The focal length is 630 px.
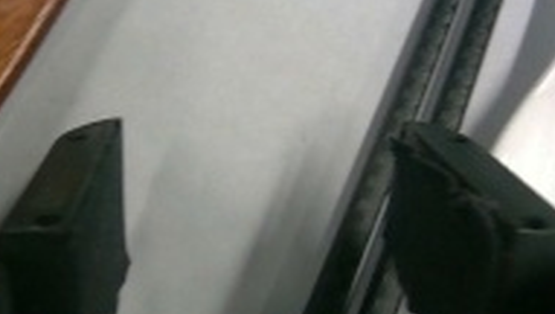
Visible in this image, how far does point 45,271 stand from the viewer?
0.225 feet

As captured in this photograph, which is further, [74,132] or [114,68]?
[114,68]

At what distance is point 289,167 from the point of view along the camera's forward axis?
12.5 cm

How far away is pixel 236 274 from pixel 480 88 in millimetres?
65

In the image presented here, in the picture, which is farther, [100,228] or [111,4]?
[111,4]

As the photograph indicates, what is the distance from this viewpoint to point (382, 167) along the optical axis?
127 mm

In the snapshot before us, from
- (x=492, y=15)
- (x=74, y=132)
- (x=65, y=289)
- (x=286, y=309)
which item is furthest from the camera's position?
(x=492, y=15)

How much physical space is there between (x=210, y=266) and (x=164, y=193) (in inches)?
0.64

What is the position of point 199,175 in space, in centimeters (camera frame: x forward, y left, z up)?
(12.1, 1.5, -0.4)

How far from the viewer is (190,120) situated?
123 mm

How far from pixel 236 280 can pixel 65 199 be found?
0.164 ft

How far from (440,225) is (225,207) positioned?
0.155 ft

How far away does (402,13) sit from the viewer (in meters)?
0.138

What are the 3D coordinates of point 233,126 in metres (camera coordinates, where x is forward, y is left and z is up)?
(0.125, 0.009, 0.006)

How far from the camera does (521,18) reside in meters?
0.144

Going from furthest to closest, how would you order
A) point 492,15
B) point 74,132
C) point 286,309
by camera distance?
1. point 492,15
2. point 286,309
3. point 74,132

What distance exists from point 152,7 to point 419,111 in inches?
2.30

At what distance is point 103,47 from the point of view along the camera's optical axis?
0.405ft

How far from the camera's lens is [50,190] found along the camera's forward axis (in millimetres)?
76

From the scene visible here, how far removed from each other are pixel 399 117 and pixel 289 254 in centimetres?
3.6

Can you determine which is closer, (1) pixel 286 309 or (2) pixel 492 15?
(1) pixel 286 309

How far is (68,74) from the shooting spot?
0.121m

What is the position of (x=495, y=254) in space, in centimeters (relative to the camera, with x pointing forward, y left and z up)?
(7.3, -2.4, -1.1)
